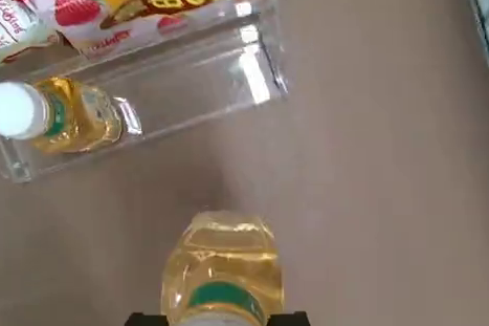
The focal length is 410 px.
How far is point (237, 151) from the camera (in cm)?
45.5
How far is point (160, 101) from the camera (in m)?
0.45
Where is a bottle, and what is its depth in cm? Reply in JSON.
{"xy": [64, 114], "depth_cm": 33.0}
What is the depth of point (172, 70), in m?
0.44
